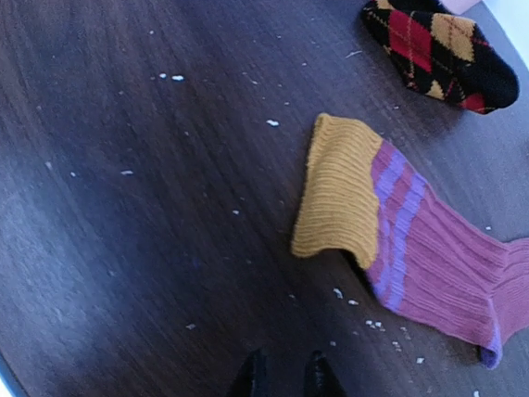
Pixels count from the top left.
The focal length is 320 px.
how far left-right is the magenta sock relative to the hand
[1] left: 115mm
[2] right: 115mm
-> 2
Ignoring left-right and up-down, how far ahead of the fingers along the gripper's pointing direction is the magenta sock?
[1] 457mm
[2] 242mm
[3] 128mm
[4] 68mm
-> 4
